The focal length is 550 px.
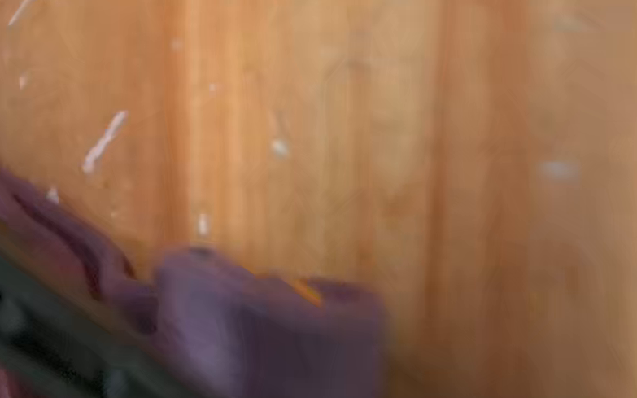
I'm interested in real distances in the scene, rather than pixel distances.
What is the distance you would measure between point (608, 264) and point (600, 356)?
0.036 ft

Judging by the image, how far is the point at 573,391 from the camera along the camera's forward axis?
0.079 meters

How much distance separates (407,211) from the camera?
0.301 feet

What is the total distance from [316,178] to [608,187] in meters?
0.042

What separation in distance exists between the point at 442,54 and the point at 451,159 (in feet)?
0.048

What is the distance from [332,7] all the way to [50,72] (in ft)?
0.269

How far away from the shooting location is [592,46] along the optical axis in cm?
8.3

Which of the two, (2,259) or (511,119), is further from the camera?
(511,119)

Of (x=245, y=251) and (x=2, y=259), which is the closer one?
(x=2, y=259)

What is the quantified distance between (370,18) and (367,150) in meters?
0.020

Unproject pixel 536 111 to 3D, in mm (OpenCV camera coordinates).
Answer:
(28, -10, 85)

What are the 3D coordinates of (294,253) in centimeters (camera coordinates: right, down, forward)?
(-0.5, 1.0, 10.1)

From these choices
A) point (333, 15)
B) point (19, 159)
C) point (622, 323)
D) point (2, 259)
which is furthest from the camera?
point (19, 159)

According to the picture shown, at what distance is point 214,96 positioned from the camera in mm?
112

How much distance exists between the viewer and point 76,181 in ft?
0.434

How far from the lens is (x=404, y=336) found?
9.0cm

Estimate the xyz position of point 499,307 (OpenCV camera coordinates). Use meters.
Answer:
(0.025, 0.015, 0.084)

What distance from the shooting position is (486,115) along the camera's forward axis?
88mm

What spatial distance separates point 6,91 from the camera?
0.493ft

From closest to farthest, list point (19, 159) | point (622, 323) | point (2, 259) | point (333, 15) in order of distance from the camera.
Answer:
1. point (2, 259)
2. point (622, 323)
3. point (333, 15)
4. point (19, 159)

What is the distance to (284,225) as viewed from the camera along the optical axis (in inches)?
4.02

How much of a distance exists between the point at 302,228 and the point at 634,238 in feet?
0.154
